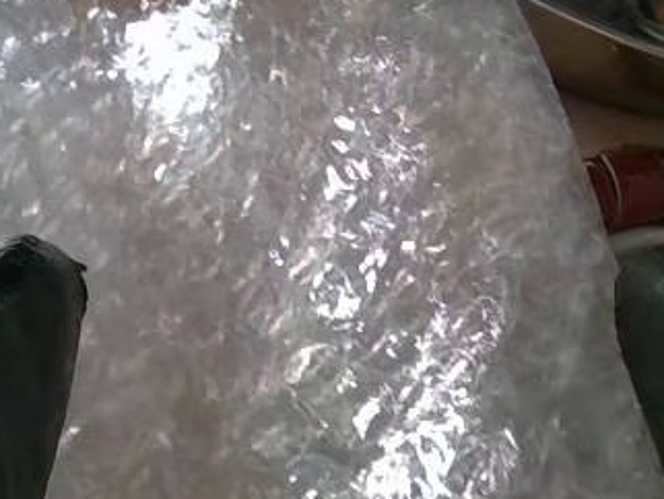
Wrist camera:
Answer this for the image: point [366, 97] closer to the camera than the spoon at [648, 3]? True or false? True.
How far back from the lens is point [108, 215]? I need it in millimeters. 121 mm.
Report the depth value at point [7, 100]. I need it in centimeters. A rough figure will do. 13 cm.
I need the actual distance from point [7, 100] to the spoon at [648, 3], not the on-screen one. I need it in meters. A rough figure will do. 0.18 m.
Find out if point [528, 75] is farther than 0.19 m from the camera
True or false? False.
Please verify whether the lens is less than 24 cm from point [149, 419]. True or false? True.
